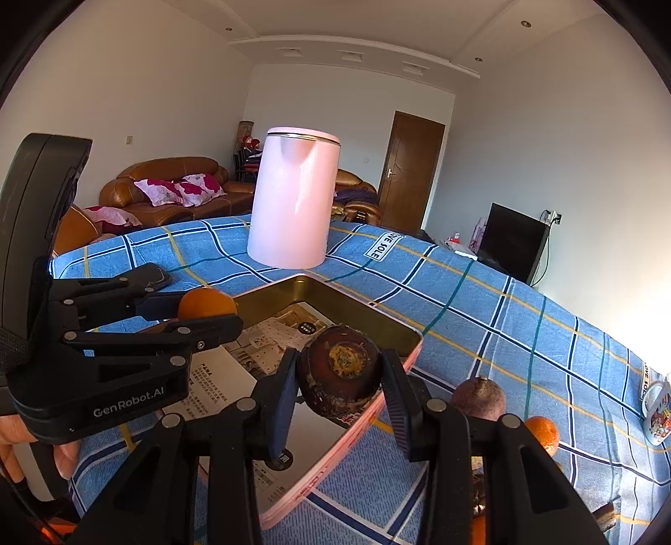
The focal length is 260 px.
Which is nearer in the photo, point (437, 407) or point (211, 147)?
point (437, 407)

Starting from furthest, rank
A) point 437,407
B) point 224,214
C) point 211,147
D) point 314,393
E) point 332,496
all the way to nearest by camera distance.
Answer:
point 211,147 → point 224,214 → point 332,496 → point 314,393 → point 437,407

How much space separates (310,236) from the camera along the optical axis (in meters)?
0.395

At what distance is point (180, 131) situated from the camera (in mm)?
2376

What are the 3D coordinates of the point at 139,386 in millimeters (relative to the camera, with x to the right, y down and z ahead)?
(-70, 34, 66)

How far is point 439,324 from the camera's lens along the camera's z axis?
327 millimetres

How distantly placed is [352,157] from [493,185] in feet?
8.112

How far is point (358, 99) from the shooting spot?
337.9cm

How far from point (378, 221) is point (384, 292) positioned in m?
3.199

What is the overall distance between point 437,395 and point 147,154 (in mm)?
3338

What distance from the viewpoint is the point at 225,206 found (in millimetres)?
2381

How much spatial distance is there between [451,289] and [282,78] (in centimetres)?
470.9

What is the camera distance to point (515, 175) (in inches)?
66.98

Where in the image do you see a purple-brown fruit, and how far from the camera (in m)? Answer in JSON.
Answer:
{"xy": [478, 398], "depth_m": 0.165}

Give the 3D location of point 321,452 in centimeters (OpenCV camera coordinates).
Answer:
(-1.2, 10.9, 14.7)

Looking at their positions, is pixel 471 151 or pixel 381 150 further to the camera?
pixel 381 150

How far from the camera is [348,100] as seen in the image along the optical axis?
133.80 inches

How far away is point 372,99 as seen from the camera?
132.57 inches

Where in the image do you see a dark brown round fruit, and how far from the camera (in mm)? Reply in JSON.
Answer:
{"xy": [341, 373], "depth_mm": 100}
